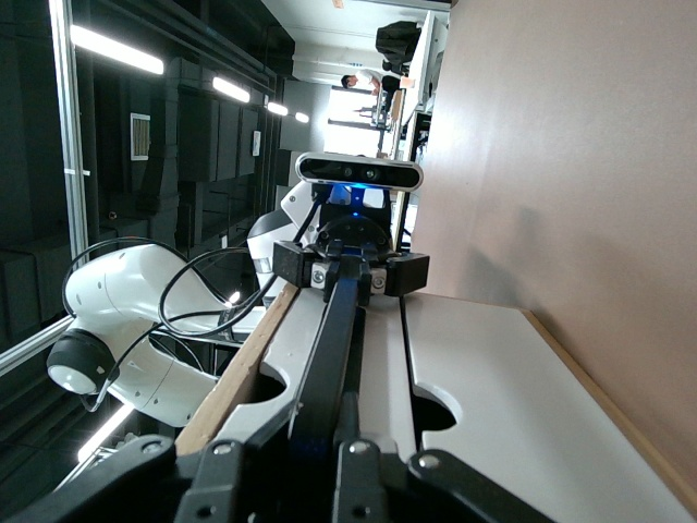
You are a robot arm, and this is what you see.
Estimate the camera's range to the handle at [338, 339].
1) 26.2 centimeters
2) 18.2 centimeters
2
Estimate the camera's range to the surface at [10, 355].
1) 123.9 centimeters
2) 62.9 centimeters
1
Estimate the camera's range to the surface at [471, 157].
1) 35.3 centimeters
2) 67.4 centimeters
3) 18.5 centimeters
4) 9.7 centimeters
2
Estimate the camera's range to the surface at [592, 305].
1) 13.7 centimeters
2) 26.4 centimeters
2
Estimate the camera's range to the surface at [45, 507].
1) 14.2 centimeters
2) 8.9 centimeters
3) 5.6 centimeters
2
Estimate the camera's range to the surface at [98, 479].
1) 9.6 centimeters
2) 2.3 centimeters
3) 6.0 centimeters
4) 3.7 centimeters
1
